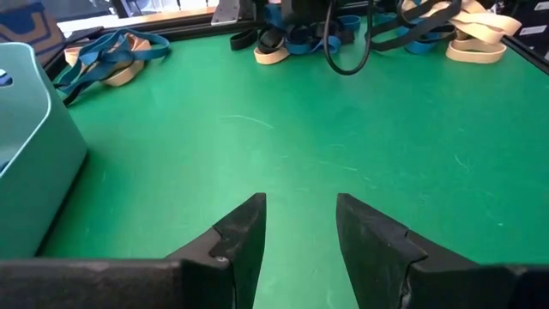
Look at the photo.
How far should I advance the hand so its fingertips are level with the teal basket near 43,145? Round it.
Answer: 0.14m
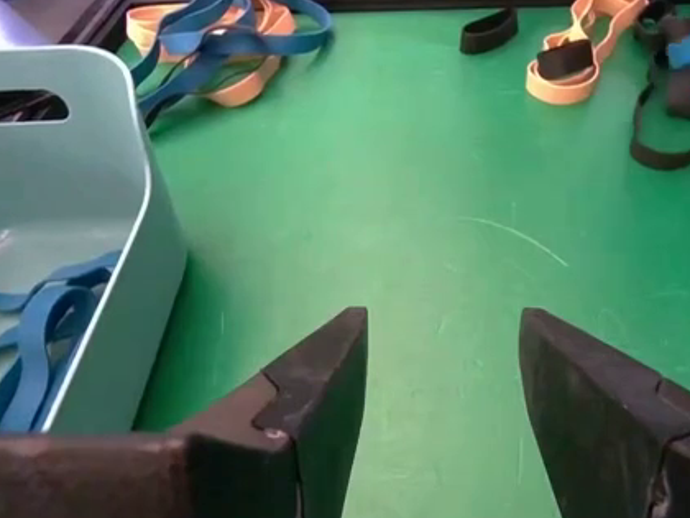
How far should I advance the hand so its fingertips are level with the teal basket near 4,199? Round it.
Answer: 0.21m
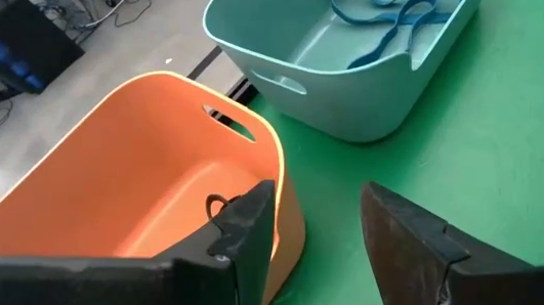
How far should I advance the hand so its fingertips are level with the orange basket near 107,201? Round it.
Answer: 0.16m
